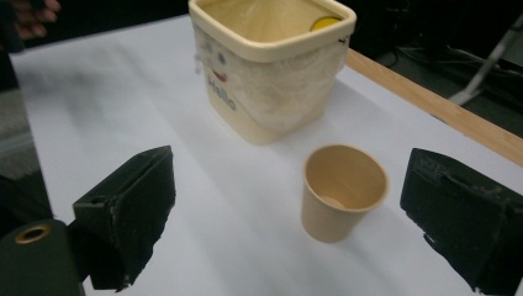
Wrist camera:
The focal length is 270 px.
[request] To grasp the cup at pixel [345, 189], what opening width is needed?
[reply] Best guess: 8.9 cm.
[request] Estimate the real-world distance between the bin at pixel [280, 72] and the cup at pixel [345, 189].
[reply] The distance is about 14.2 cm.
